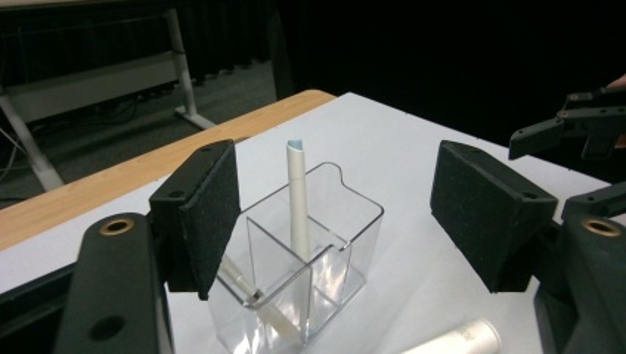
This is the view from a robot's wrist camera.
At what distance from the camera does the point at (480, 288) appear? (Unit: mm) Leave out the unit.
289

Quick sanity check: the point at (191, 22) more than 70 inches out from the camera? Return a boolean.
True

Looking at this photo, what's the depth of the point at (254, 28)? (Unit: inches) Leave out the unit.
100.1

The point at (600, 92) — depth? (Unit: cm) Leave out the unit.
24.5

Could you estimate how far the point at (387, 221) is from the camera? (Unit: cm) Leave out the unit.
35.4

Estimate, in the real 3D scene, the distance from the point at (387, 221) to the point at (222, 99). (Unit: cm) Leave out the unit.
201.9

